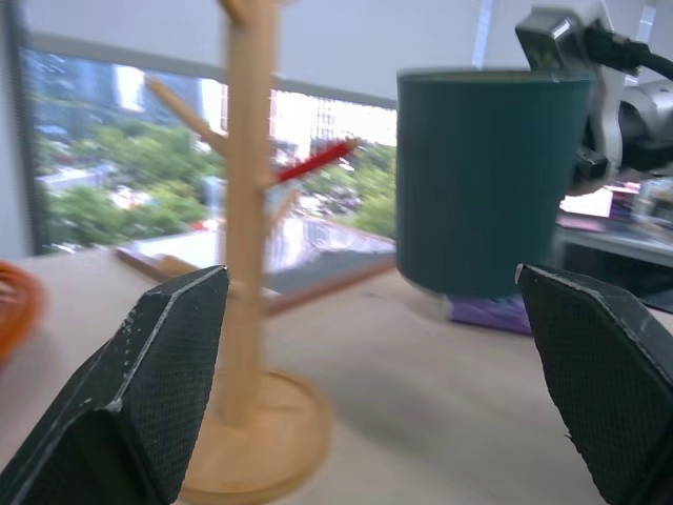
(1) How far away does the red-tipped peg located at (315, 162) sit from the point where this was shot?
Solution: Somewhere near 19.1 cm.
(2) Are the camera and pixel (162, 423) separated by more than 2.6 cm?
Solution: yes
(3) What's the camera depth reading for pixel (609, 449)?
Solution: About 6.9 cm.
(4) How much farther off is pixel (477, 310) than pixel (578, 416)?
Solution: That's about 38.3 cm.
(5) What distance separates pixel (635, 476) from the camera?
Solution: Looks like 6.4 cm.
(6) From this vantage point, how far off is pixel (599, 465)?
Solution: About 7.2 cm.
(7) is pixel (154, 487) further away than 10 cm from cam
Solution: no
(8) Please compute the straight-line distance between pixel (578, 416) and the red-tipped peg located at (315, 162).
Solution: About 14.6 cm, straight-line.
